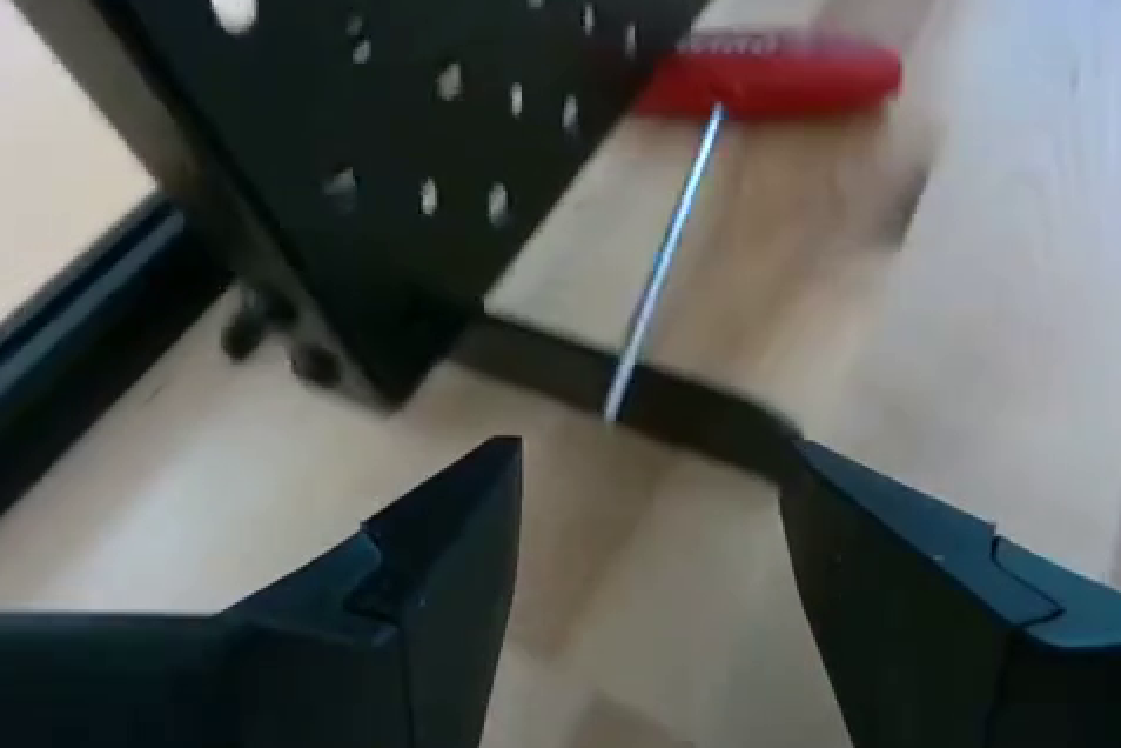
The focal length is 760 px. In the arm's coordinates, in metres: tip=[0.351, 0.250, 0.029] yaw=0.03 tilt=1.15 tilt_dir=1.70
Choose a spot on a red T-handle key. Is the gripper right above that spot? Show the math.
Red T-handle key: at (774, 74)
Going straight down, the gripper lands at: (678, 569)
Offset right in the picture: about 0.037 m
Offset up in the picture: about 0.115 m
Picture right, in the arm's axes = (cos(yaw), sin(yaw)) = (cos(0.03), sin(0.03)) = (1.000, 0.030)
Picture up, in the arm's axes = (-sin(yaw), cos(yaw)) = (-0.030, 1.000)
Move = offset right * picture right + offset up * picture up = 0.037 * (1.000, 0.030) + 0.115 * (-0.030, 1.000) = (0.034, 0.116) m
Target = tip + move = (0.351, 0.250) + (0.034, 0.116) = (0.385, 0.366) m
Length of the move = sqrt(0.034^2 + 0.116^2) = 0.121 m
Lined up (within 0.02 m)? 0.121 >= 0.02, so no
